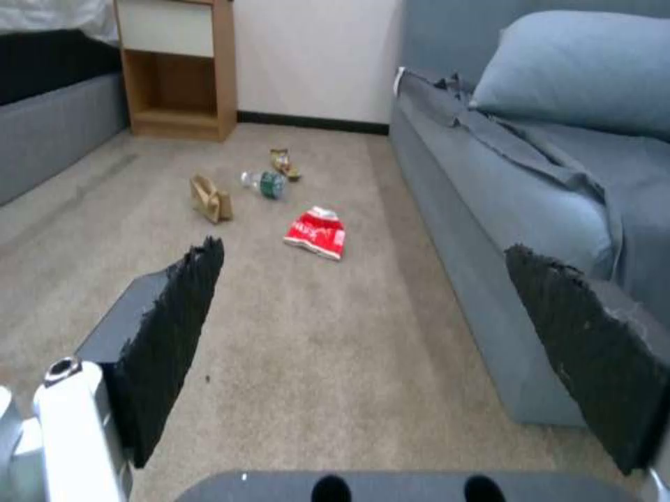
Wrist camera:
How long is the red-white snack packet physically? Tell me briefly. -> About 15.0 cm.
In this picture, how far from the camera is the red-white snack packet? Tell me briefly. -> About 94.0 cm.
